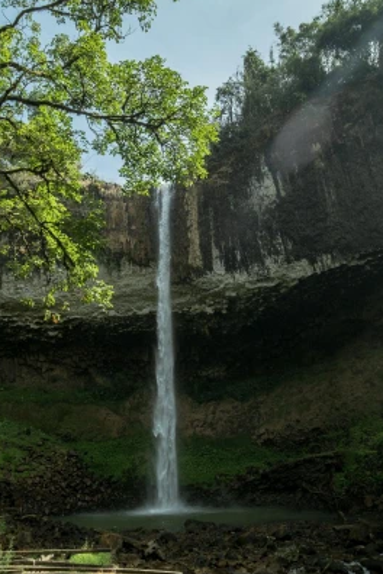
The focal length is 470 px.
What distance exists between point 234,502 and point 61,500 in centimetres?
724

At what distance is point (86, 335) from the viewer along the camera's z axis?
2652 cm

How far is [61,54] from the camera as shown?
6.74m

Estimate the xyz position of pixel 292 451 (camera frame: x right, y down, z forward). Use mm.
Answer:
(4827, 8021, 22990)

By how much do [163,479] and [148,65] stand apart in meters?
20.4

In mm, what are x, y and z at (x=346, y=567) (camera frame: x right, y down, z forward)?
(3018, 5546, 9337)

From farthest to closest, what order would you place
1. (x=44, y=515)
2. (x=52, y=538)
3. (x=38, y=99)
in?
1. (x=44, y=515)
2. (x=52, y=538)
3. (x=38, y=99)

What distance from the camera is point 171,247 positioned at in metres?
25.8

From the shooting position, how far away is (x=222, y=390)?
27.3m

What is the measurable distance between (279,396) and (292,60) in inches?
764

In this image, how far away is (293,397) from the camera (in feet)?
82.7

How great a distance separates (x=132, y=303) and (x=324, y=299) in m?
10.2

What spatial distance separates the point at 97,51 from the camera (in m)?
6.50

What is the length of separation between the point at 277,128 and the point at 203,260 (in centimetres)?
803

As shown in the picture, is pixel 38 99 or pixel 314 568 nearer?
pixel 38 99

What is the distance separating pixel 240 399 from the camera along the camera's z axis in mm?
26645

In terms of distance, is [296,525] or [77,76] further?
[296,525]

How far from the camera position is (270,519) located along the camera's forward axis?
15.9 metres

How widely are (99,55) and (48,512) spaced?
52.3ft

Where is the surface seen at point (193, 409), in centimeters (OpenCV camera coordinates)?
(5, 702, 2675)

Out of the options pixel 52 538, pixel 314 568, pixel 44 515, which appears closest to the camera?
pixel 314 568

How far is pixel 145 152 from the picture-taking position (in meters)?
7.28

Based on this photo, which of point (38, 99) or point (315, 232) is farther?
point (315, 232)
